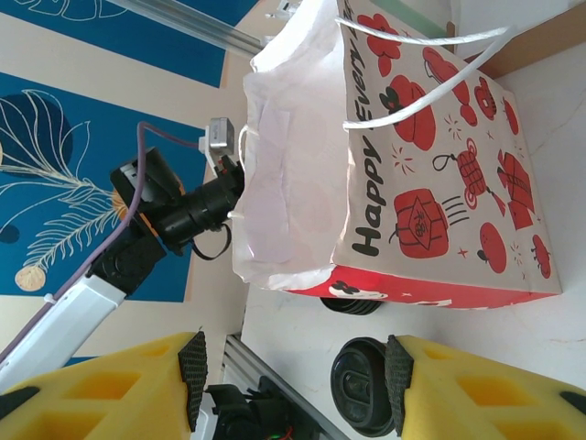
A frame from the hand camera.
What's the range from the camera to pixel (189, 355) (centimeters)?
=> 8.1 centimeters.
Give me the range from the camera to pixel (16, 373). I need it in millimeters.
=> 404 millimeters.
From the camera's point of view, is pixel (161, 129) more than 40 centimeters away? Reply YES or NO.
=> YES.
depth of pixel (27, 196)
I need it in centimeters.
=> 69.0 centimeters.
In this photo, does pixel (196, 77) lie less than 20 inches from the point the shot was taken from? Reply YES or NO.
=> NO.
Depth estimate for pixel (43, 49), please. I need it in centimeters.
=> 68.9 centimeters.
